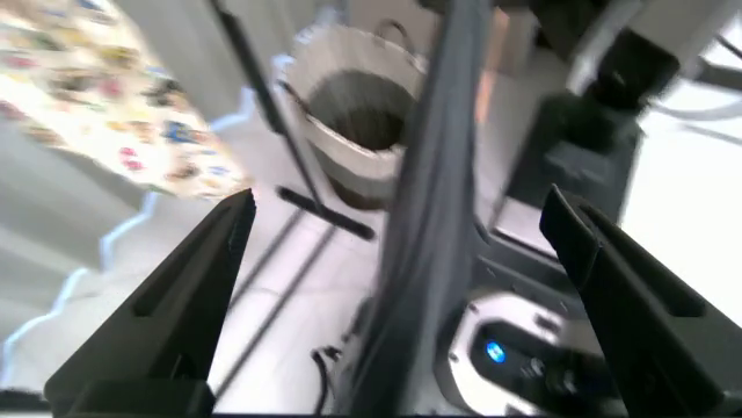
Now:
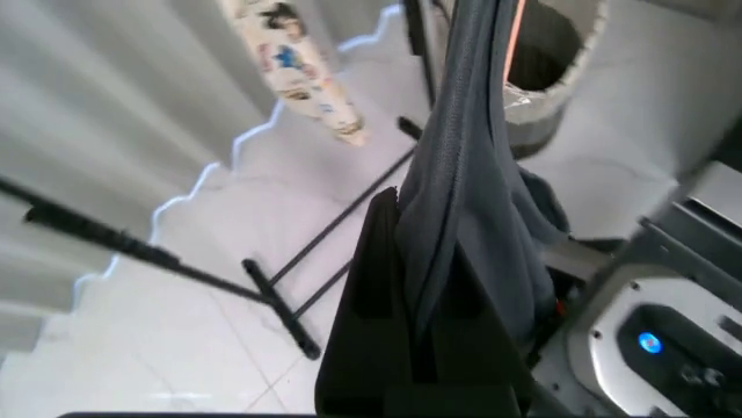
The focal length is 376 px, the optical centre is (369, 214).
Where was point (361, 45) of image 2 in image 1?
[231, 123]
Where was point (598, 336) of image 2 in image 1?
[455, 359]
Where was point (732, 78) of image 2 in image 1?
[533, 116]
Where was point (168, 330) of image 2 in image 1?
out of view
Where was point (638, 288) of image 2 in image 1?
[476, 309]
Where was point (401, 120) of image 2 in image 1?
[281, 188]
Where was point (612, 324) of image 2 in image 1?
[464, 345]
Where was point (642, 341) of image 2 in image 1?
[490, 352]
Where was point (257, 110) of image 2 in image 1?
[127, 203]
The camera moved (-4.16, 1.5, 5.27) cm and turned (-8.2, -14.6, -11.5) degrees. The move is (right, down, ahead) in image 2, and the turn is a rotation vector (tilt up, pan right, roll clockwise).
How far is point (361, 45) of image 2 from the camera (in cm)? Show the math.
Same point in image 1: (231, 123)
Lens distortion: small
Corrected for the turn = (231, 123) rotated by (8.2, 14.6, 11.5) degrees = (354, 54)
Shift in y = 54 − 45 = 9 px, too small to triangulate
Depth by eye ≈ 148.8 cm
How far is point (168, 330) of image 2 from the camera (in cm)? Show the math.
Same point in image 1: out of view, so can't triangulate
Depth by eye ≈ 119.1 cm
